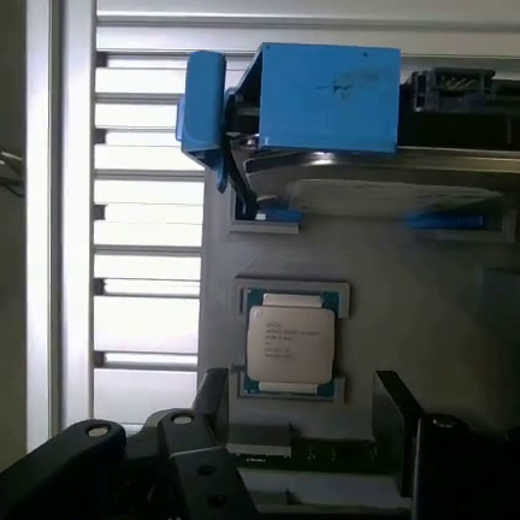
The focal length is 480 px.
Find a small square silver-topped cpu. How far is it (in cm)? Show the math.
Pixel: (290, 340)
Edges: (247, 343), (333, 346)
Size in the image = sqrt((333 - 247)**2 + (346 - 343)**2) = 86 px
Actual size ~ 4.2 cm
Depth = focal length * actual size / size in the image = 480 * 4.2 / 86 = 23.4 cm
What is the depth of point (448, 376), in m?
0.243
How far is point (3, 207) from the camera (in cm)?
107.3
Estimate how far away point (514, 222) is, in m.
0.202
